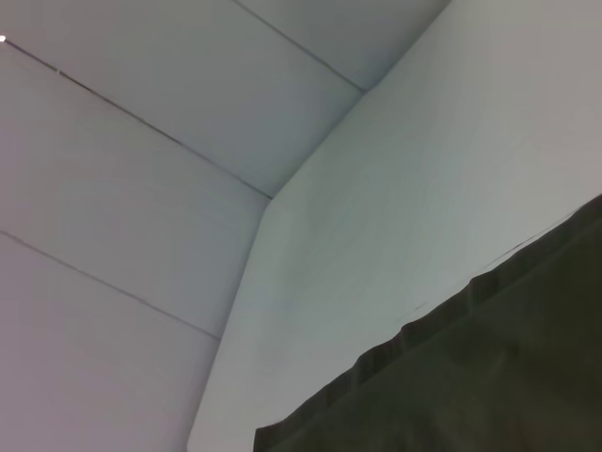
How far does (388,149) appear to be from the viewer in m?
0.811

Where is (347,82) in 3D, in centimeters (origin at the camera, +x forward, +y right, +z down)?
(106.2, 7.5, -27.0)

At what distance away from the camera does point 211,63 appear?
3.564 feet

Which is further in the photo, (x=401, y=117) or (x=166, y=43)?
(x=166, y=43)

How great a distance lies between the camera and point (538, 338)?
373 millimetres

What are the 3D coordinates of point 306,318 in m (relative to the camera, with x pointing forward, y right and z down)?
(0.753, -0.001, 0.120)

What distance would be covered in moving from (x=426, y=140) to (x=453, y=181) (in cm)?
13.3

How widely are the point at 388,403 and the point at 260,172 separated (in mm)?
858

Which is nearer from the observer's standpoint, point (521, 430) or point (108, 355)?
point (521, 430)

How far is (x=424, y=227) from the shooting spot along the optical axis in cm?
59.0

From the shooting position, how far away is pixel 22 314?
0.932 metres

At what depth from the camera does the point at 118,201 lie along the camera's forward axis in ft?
3.689

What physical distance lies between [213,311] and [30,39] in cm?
63.8

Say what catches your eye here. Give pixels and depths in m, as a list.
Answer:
- counter (414, 188): 0.663 m
- shirt (470, 386): 0.403 m

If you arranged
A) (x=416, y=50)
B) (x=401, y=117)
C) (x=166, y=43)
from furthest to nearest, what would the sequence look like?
(x=166, y=43) > (x=416, y=50) > (x=401, y=117)

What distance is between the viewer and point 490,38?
0.694m

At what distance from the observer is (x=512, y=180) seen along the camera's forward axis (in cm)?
49.4

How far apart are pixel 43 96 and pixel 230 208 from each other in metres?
0.434
